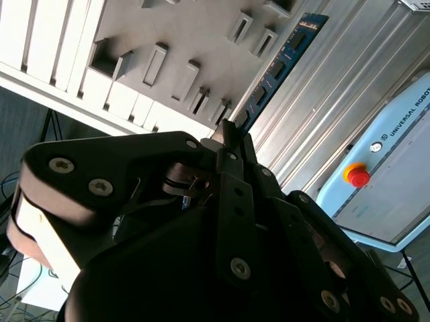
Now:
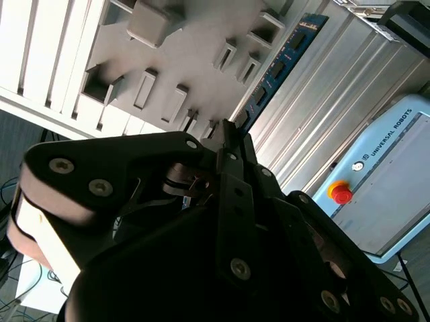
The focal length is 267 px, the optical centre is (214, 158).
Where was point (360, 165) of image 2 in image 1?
[378, 146]
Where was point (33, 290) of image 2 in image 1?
[34, 287]
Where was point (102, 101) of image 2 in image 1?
[110, 75]
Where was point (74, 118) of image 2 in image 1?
[80, 97]
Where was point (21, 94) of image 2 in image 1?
[24, 71]
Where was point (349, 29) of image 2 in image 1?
[371, 0]
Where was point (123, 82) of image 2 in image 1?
[132, 57]
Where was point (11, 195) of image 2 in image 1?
[12, 191]
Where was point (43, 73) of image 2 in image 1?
[48, 48]
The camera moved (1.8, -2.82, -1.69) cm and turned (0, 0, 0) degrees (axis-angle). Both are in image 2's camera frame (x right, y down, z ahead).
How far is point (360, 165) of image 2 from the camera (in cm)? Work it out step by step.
In image 1: (378, 146)
Lens distortion: small
With the camera's turn undone = (378, 146) rotated by (0, 0, 0) degrees = (378, 146)
Parallax in y = 146 − 165 = -19 px
Pixels from centre = 146 − 158 = -12 px
Depth = (focal length × move down − pixels from centre × move ahead) / parallax = (267 × (-2.82) − (-12) × (-1.69)) / (-19) = (-752.94 − 20.28) / (-19) = -773.22 / (-19) = 40.7 cm
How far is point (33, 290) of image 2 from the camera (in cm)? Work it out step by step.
In image 1: (34, 287)
Lens distortion: small
With the camera's turn undone = (34, 287) rotated by (0, 0, 0) degrees = (34, 287)
Parallax in y = 287 − 290 = -3 px, too small to triangulate
Depth ≈ 177.6 cm
